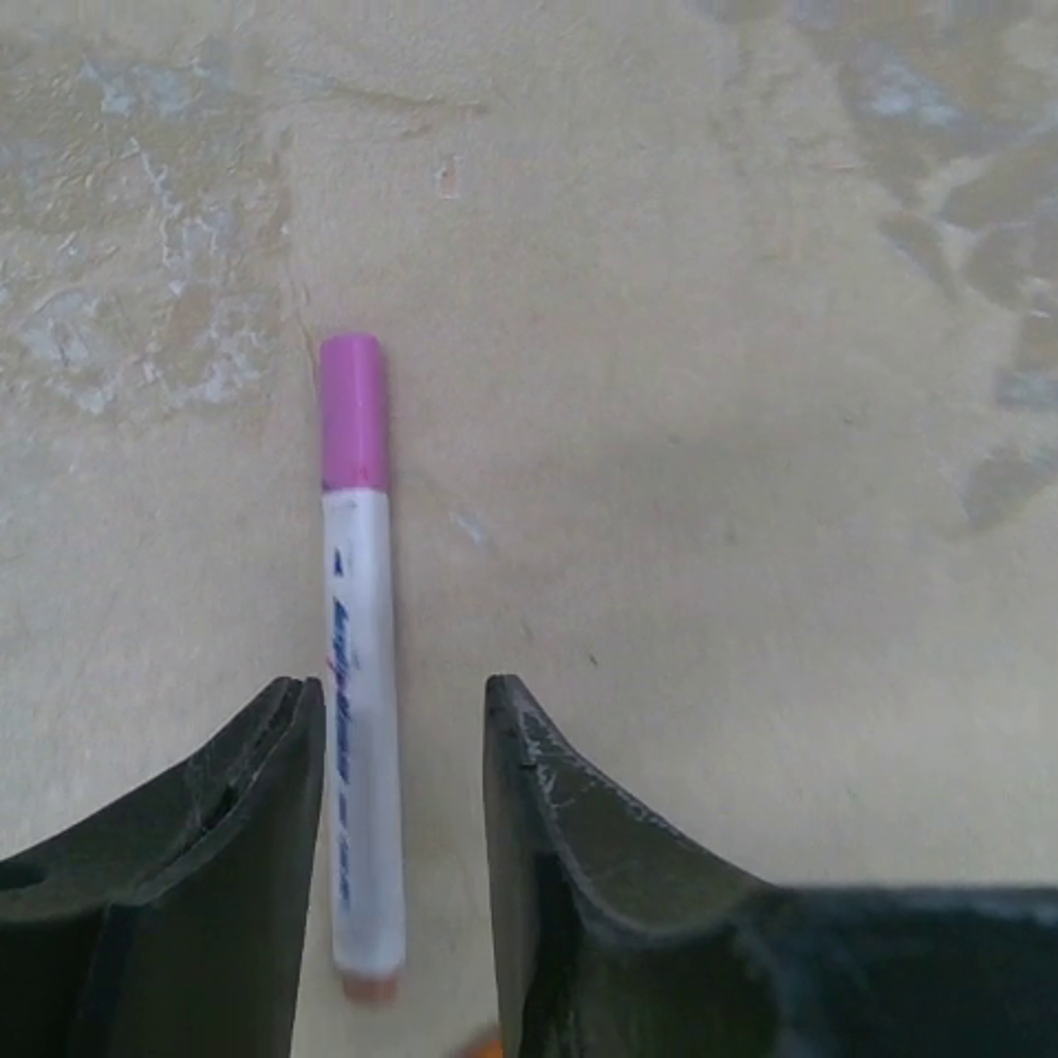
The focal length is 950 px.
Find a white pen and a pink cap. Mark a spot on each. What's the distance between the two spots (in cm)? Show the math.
White pen: pixel (358, 545), depth ≈ 17.7 cm
Pink cap: pixel (351, 351), depth ≈ 18.2 cm
Gap in the image plane ≈ 3.7 cm
Depth gap = 18.2 - 17.7 = 0.5 cm
Straight-line distance = √(gap in the image plane² + depth gap²) = √(3.7² + 0.5²) = 3.7 cm
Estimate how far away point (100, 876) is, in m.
0.072
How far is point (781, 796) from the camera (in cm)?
18.9
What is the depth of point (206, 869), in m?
0.076
